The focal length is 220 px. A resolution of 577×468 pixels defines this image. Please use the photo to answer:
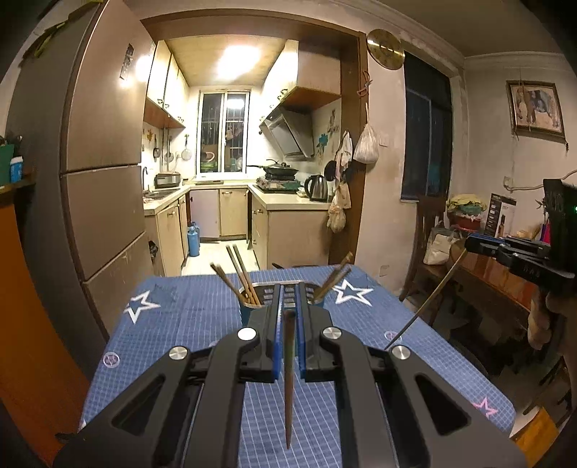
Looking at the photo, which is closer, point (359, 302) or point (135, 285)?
point (359, 302)

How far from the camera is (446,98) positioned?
1.45m

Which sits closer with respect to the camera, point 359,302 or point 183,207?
point 359,302

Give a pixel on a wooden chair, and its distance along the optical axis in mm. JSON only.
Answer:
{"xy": [426, 229], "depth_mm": 1592}

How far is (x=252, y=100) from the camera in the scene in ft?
9.67

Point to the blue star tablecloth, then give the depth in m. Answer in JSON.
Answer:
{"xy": [188, 324], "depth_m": 0.454}

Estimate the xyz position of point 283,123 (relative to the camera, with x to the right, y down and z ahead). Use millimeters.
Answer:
(-57, -1183, 2063)

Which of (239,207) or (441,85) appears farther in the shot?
(239,207)

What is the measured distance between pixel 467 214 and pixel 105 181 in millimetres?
2432

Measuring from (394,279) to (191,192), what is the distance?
2615 millimetres

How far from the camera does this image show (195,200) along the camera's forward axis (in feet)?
9.00

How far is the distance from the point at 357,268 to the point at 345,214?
80.9 centimetres

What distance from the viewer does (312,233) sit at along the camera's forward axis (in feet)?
5.57

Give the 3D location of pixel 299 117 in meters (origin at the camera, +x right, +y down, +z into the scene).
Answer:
(0.102, -1.205, 1.970)

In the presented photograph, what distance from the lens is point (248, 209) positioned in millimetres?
2898

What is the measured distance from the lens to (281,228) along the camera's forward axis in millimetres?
1614

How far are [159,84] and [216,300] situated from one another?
1.96m

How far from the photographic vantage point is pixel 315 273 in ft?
2.41

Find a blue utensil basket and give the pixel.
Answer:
(247,313)

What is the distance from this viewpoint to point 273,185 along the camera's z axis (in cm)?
207.1

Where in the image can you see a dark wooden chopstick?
(289, 382)
